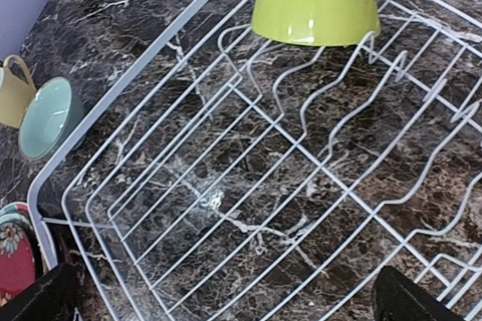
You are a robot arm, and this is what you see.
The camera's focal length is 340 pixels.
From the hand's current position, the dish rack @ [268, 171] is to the right.
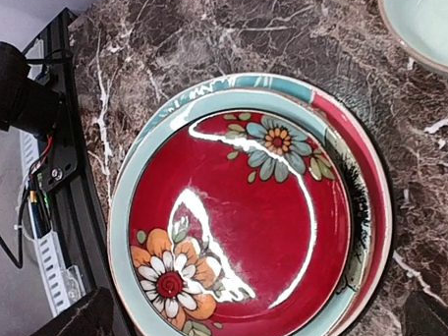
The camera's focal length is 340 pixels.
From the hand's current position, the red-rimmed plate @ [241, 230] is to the left.
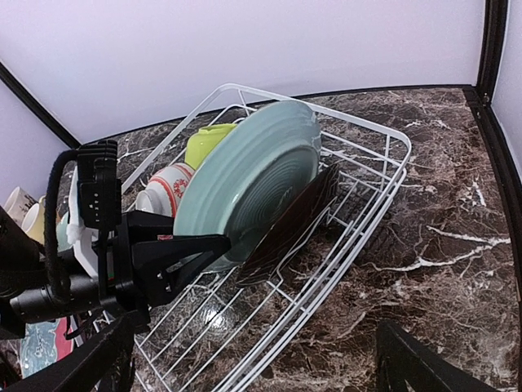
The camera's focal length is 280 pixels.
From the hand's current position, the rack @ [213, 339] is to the left.
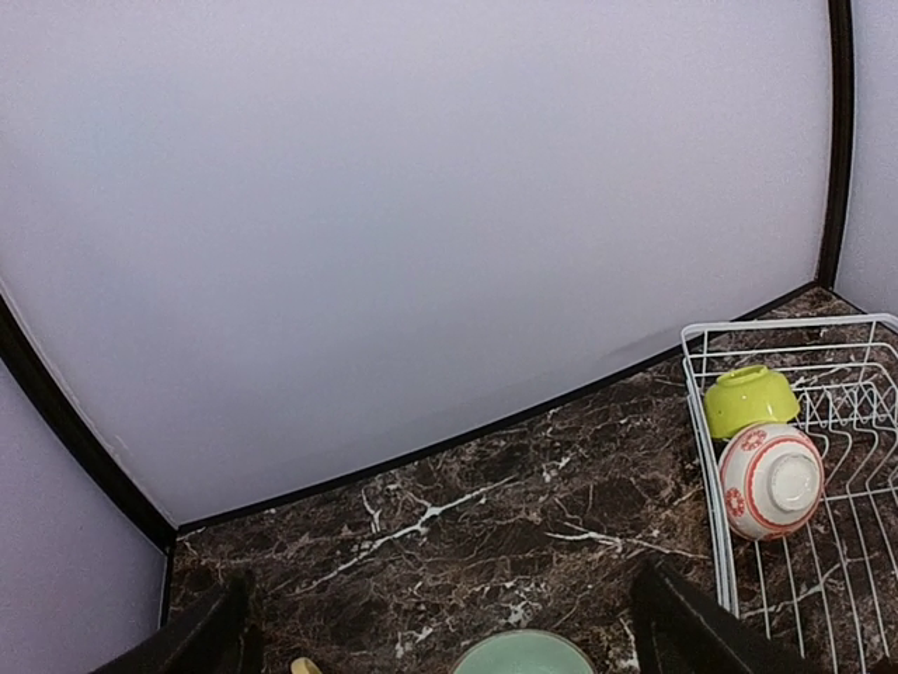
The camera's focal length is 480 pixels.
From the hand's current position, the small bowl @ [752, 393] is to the right.
